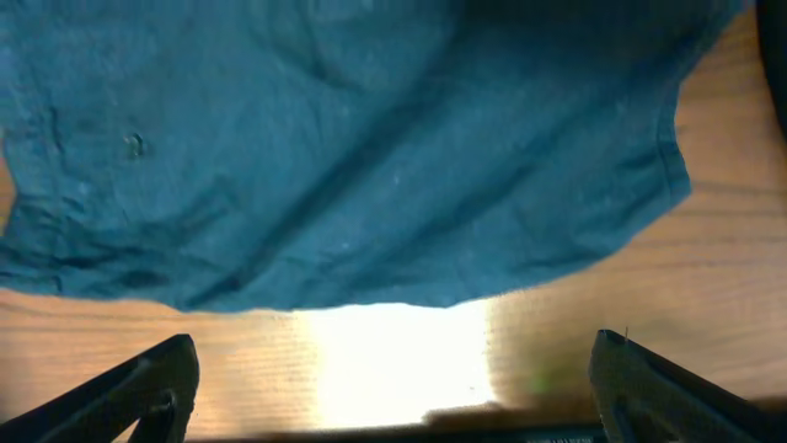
- Quick one: in the hand's frame, is the shorts near (368, 147) up or down from the tool line, and how far? No need to be exact.
- 1 centimetre up.
- Depth of the shorts near (368, 147) from the viewer? No need to be exact.
- 25 centimetres, roughly.
- I need to center on the shorts near (368, 147). Shift left or right?
- Left, I think.
